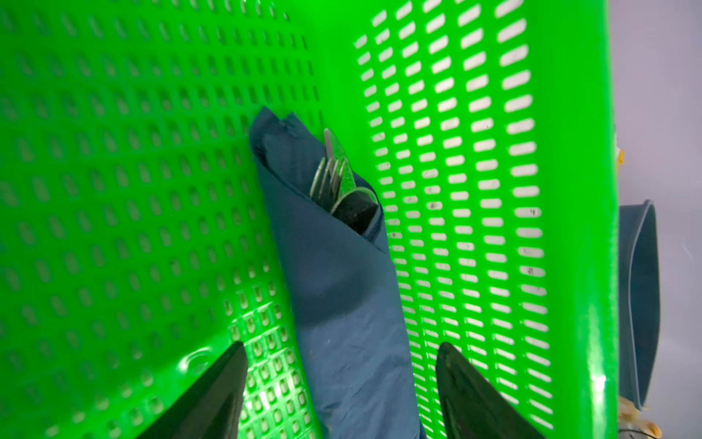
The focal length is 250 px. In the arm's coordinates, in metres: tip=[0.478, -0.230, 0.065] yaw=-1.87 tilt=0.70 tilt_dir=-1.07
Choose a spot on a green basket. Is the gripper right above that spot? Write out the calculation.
Green basket: at (461, 96)
Where the gripper would land: (322, 340)
Offset right in the picture ≈ 0.042 m
Offset up in the picture ≈ 0.095 m
Picture right, in the arm's axes = (cos(yaw), sin(yaw)) = (cos(-1.87), sin(-1.87)) = (-0.295, -0.956)
Picture up, in the arm's axes = (-sin(yaw), cos(yaw)) = (0.956, -0.295)
Move = offset right × picture right + offset up × picture up = 0.042 × (-0.295, -0.956) + 0.095 × (0.956, -0.295) = (0.078, -0.068) m
Target = tip + move = (0.478, -0.230) + (0.078, -0.068) = (0.556, -0.298) m
Length of the move = √(0.078² + (-0.068)²) = 0.103 m
Lined up (within 0.02 m)? 0.103 ≥ 0.02, so no
